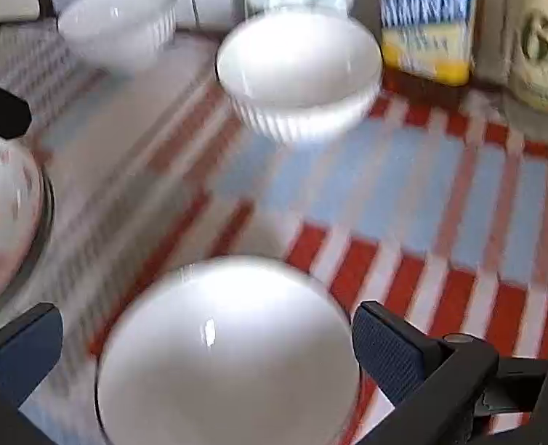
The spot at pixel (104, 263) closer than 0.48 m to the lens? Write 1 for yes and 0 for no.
1

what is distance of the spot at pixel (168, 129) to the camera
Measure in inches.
Approximately 16.8 in.

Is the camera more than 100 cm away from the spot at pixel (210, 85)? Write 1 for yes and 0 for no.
0

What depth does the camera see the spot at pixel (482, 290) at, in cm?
Approximately 30.4 cm.

